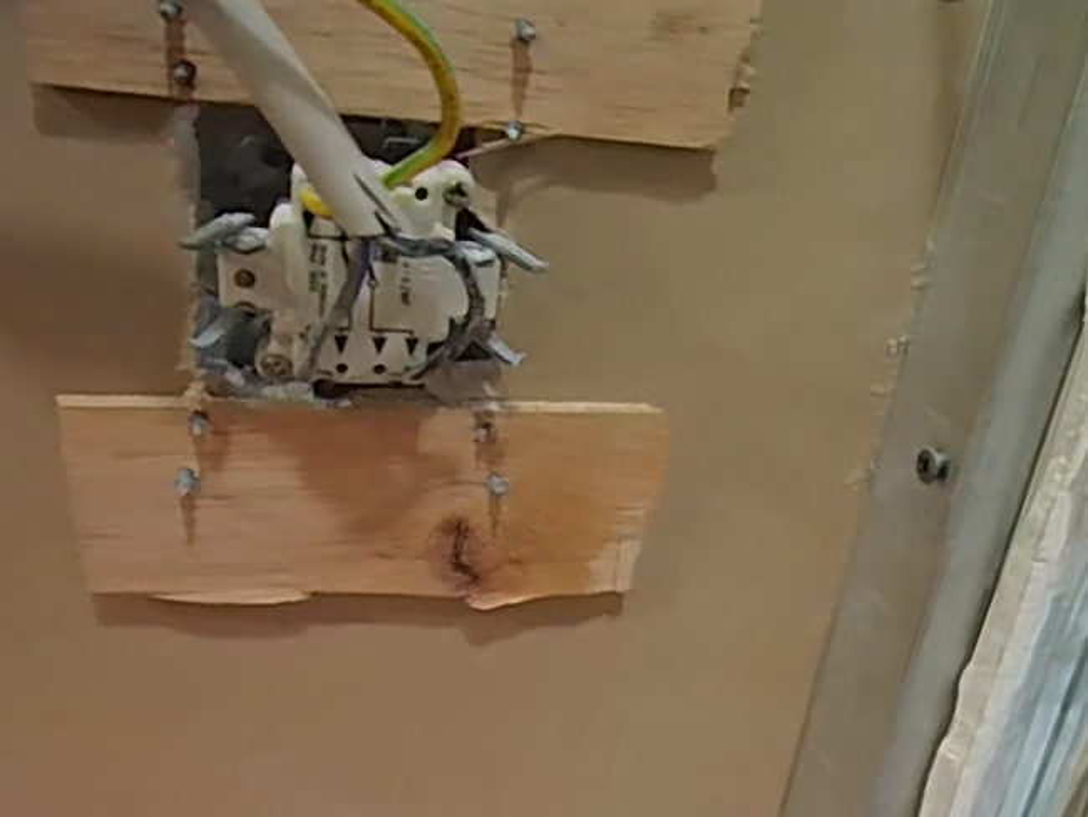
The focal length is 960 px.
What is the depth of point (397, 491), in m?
0.20
